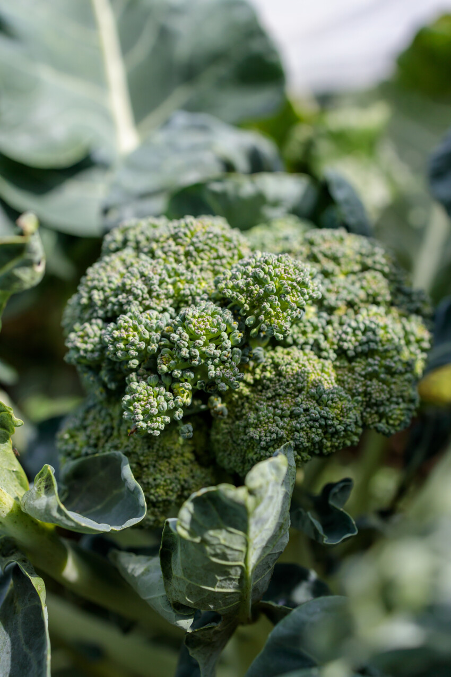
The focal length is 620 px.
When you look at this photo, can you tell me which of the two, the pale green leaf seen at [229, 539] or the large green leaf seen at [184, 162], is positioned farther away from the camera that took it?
large green leaf

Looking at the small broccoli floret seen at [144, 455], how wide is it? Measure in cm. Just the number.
6

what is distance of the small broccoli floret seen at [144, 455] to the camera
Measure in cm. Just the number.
23

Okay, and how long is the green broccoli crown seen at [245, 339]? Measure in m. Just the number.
0.14

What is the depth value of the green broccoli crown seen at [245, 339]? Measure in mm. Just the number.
231

